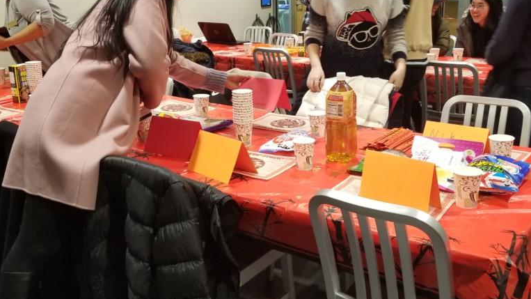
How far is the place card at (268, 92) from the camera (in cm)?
224.8
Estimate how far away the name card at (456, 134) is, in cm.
184.0
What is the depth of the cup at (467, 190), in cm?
147.7
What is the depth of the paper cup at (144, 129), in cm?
220.9
